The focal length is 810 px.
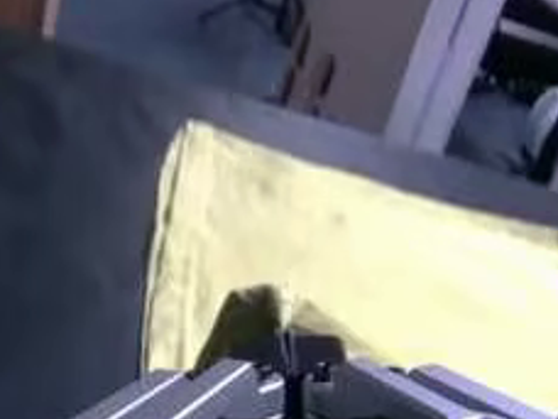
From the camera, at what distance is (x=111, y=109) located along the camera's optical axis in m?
0.516

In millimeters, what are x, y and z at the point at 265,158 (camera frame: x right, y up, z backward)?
(-9, 34, -520)

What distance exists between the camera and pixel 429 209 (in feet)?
1.749

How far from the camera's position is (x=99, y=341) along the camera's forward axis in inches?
13.20

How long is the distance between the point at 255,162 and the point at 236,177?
0.092 feet

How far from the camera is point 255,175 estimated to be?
19.53 inches

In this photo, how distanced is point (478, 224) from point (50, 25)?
2.434ft

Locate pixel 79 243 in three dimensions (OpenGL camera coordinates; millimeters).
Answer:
(-96, -16, -386)

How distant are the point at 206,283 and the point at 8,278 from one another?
9.1 centimetres

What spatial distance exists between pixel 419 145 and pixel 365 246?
2.835 feet

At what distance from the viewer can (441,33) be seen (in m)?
1.213

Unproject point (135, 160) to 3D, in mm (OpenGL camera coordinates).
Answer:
(-85, 29, -471)

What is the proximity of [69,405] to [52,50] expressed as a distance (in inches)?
13.16

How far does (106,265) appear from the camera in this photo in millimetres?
379

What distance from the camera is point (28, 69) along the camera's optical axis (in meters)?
0.528

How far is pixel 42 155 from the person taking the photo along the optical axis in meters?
0.442

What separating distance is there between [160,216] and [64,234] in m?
0.054

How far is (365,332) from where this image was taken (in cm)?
39.2
